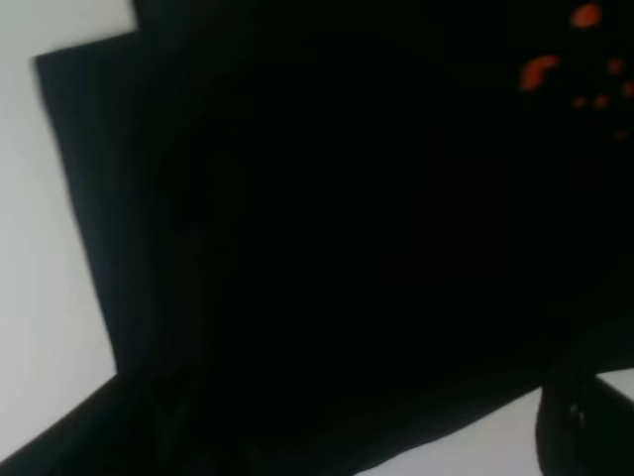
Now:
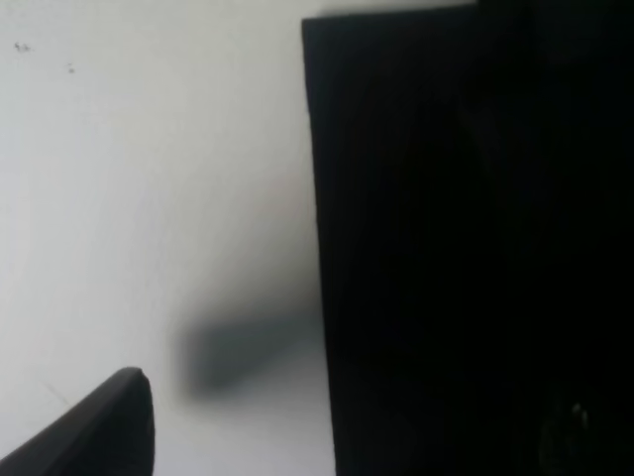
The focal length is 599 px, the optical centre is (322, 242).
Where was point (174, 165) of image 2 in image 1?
[16, 165]
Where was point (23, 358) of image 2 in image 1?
out of view
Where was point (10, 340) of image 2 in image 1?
out of view
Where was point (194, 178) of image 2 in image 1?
[30, 172]
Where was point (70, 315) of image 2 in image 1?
out of view
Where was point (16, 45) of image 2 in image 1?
out of view
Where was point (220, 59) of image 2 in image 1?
[33, 91]
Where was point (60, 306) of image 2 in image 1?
out of view
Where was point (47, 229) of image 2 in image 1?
out of view
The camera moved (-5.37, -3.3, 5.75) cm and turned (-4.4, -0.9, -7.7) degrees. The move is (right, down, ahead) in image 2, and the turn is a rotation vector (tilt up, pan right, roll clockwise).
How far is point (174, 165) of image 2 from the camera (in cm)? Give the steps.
Match in image 1: (16, 165)
Lens distortion: small
Without the rotation = (16, 165) rotated by (4.4, 0.9, 7.7) degrees = (39, 78)
Shift in x = 39 - 174 = -135 px
Pixels from centre = 39 - 322 = -283 px
Depth = (focal length * move right - pixels from centre * move ahead) / shift = (599 * (-5.37) - (-283) * 5.75) / (-135) = (-3216.63 - (-1627.25)) / (-135) = -1589.38 / (-135) = 11.8 cm
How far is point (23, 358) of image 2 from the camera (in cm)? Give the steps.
Match in image 1: out of view, so can't triangulate
Depth by eye ≈ 14.1 cm
